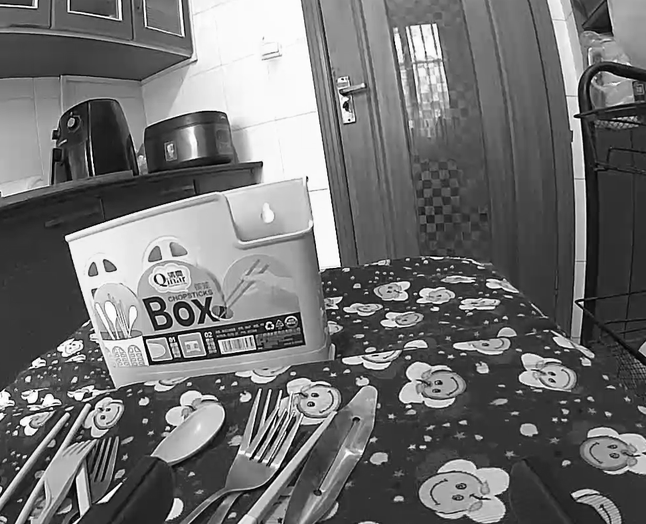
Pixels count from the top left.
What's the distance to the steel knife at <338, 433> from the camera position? ~19.8 cm.
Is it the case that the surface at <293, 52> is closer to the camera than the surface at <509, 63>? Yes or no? No.
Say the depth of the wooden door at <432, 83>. ~129.8 cm.
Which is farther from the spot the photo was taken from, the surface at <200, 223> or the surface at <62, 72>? The surface at <62, 72>.
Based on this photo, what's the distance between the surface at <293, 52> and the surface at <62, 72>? ~86.4 cm.
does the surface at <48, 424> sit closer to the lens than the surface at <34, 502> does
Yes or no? No.
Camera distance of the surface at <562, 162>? ~120.1 cm.
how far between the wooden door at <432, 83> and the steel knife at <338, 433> ~136.8 cm.
